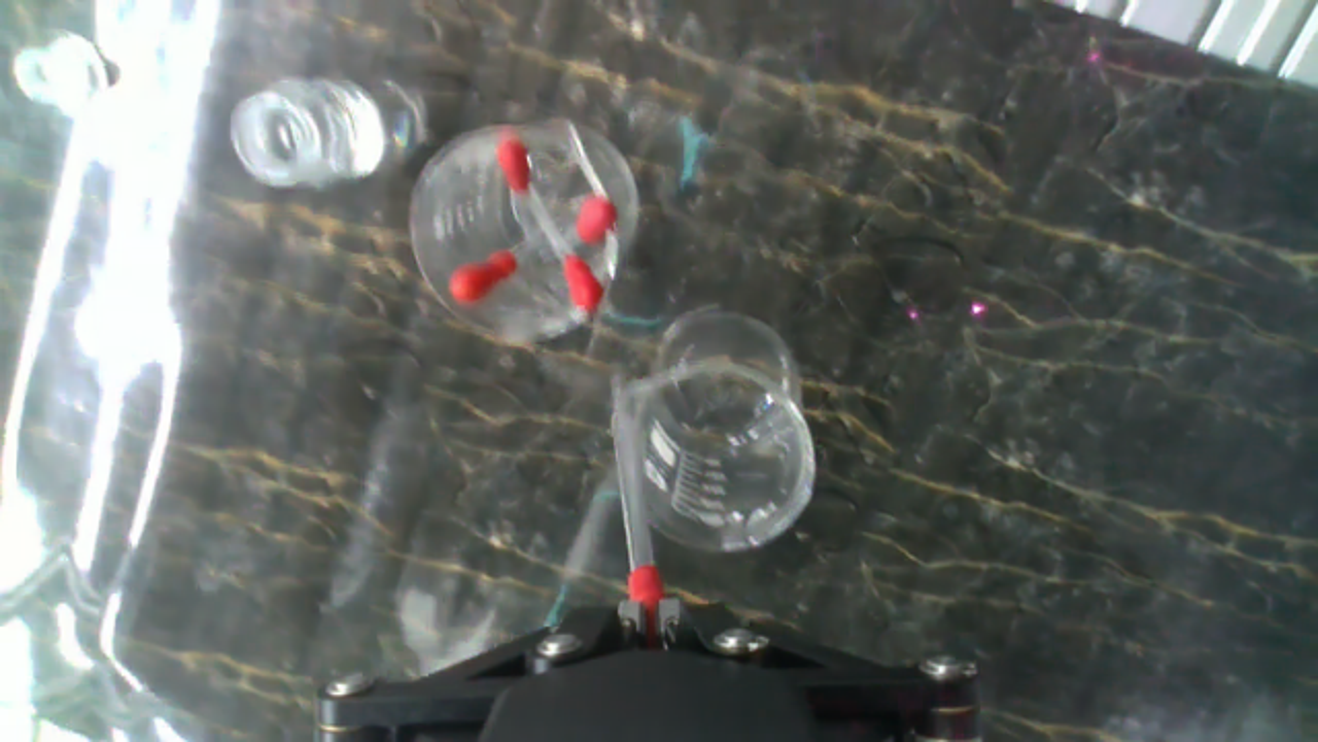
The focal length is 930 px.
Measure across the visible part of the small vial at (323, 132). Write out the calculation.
Physical size ≈ 9.3 cm
Edge pixels: (231, 132), (421, 132)
Apparent size = 421 − 231 = 190 px
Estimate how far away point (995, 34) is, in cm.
43.5
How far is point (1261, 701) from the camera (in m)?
0.524
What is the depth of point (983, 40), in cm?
43.7
